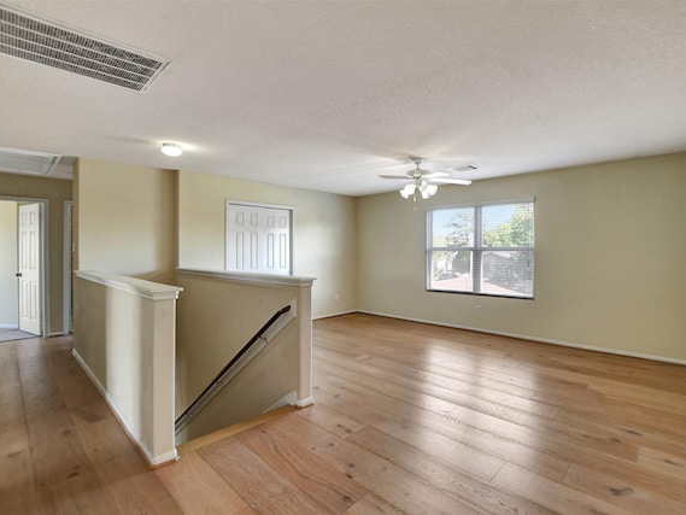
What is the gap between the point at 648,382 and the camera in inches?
130

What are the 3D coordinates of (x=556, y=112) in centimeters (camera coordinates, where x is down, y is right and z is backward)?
(-114, 169, -272)

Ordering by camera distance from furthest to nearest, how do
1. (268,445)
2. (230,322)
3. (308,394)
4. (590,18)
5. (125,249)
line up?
(125,249) → (230,322) → (308,394) → (268,445) → (590,18)

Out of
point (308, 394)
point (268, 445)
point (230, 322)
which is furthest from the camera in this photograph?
point (230, 322)

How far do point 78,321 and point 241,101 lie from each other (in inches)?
133

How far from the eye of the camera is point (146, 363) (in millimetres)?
2285

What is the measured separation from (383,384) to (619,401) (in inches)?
78.9

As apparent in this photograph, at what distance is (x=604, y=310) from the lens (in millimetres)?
4286

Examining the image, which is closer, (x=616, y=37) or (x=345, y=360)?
(x=616, y=37)

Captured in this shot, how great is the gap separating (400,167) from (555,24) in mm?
2989

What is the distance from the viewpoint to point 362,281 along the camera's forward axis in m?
7.25

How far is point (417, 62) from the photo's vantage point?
203cm

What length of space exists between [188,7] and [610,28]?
1995 millimetres

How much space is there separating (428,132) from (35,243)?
5.82 metres

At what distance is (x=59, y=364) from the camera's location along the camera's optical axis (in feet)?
13.4

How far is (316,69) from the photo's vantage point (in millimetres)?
2125

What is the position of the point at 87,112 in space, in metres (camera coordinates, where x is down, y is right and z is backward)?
(-1.13, -2.00, -2.84)

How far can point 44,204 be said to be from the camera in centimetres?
534

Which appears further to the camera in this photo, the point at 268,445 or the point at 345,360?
the point at 345,360

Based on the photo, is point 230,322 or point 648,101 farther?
point 230,322

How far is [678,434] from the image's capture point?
2.37 metres

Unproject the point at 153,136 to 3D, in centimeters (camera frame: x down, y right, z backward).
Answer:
(-116, -181, -346)

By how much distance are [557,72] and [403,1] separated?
120cm
